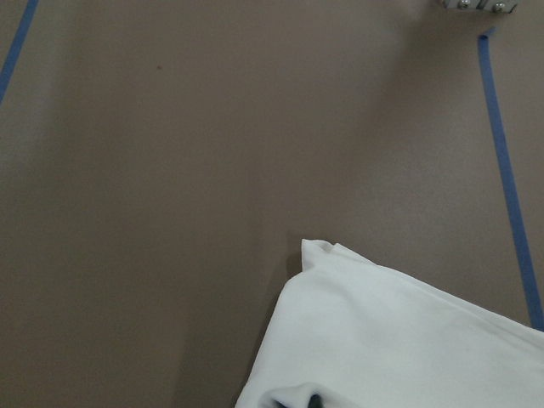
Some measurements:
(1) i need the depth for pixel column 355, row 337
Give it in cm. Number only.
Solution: 25.1
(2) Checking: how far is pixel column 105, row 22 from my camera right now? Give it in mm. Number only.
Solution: 341
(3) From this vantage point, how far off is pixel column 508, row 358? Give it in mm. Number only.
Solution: 250
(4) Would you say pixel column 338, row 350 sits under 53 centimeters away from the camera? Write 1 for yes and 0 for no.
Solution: 1
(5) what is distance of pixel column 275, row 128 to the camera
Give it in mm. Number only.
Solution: 309
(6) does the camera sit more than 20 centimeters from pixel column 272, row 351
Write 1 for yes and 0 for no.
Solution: 1
